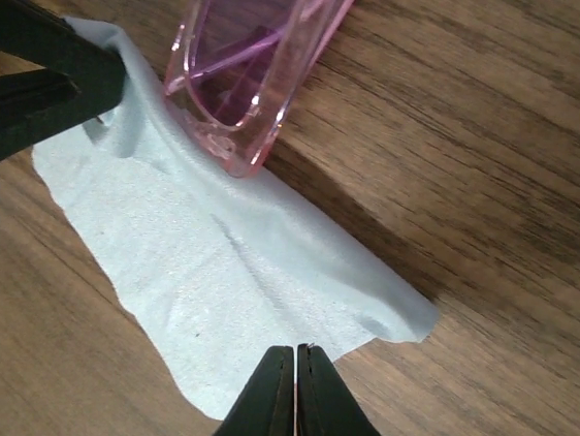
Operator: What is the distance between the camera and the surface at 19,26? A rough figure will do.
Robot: 0.09 m
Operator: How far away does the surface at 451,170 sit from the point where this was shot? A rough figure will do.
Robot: 0.11 m
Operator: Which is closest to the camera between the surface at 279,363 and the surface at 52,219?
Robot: The surface at 279,363
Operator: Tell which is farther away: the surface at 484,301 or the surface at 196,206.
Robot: The surface at 196,206
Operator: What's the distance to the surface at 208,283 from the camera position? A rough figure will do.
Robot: 0.15 m
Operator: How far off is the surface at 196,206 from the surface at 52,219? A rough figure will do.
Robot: 0.08 m
